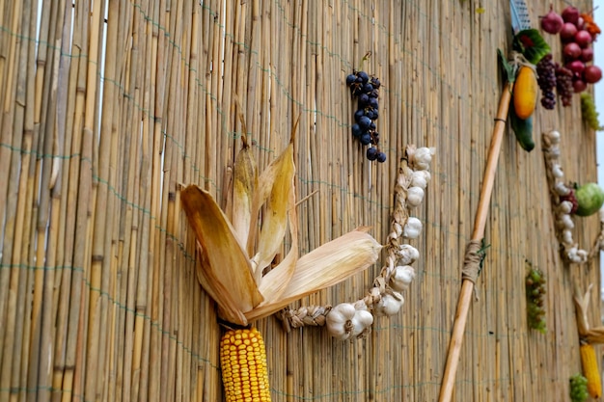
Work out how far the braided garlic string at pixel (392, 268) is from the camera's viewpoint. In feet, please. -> Estimated at 6ft.
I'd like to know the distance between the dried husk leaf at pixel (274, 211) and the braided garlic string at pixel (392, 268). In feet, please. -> Close to 1ft.
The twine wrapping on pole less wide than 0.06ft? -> no
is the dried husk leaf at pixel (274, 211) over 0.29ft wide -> no
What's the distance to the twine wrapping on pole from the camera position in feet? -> It's about 7ft away.
